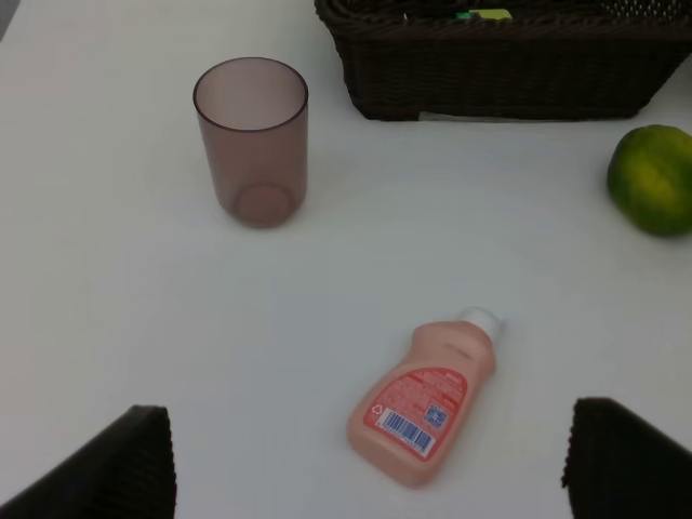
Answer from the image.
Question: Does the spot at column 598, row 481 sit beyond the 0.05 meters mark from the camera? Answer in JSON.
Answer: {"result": true}

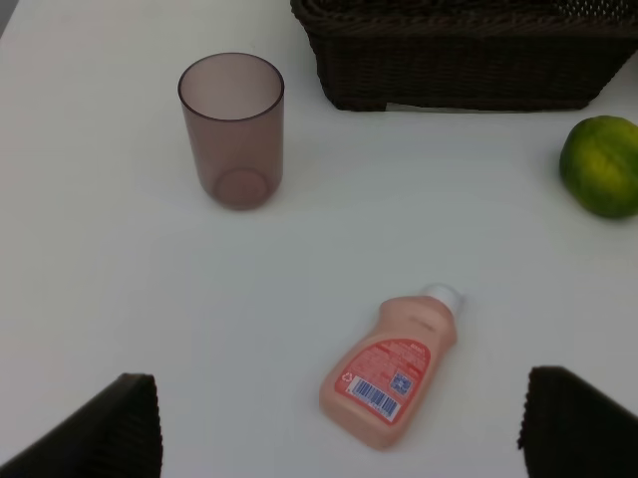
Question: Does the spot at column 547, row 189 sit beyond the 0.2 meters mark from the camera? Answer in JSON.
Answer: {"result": true}

